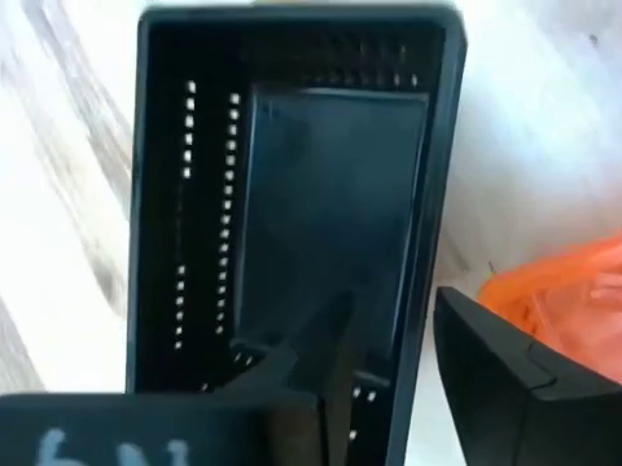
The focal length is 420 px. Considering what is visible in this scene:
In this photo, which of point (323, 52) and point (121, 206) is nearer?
point (323, 52)

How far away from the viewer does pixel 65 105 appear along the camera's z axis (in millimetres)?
262

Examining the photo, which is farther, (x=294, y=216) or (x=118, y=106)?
(x=118, y=106)

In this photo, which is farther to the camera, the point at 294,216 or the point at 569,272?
the point at 294,216

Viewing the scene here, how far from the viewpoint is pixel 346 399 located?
0.271 ft

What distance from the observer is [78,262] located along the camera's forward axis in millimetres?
271

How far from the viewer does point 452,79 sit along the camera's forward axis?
10.3 cm

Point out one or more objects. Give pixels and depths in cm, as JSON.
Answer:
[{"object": "orange basket", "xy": [609, 298], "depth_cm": 14.8}]

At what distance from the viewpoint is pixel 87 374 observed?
0.28 metres

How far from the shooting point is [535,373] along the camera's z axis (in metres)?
0.06

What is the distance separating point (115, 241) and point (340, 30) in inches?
7.43

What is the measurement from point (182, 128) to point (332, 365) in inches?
5.08

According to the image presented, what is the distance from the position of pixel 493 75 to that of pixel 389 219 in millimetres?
71

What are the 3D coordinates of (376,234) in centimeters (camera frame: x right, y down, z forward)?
(2.9, 0.1, 18.1)

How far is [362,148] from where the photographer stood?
176 millimetres

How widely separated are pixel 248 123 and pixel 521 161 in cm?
11.9

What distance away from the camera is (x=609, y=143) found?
14.6 cm

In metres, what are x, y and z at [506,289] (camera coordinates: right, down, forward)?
(0.078, 0.023, 0.161)
